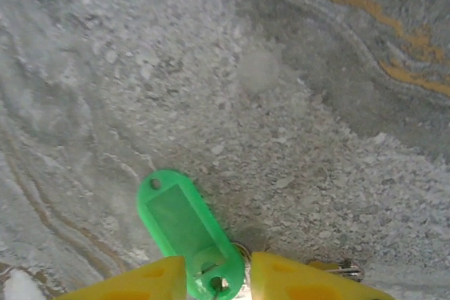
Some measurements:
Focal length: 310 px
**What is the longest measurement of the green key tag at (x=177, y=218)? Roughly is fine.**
About 5 cm.

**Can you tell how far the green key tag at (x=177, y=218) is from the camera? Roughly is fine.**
10 cm.

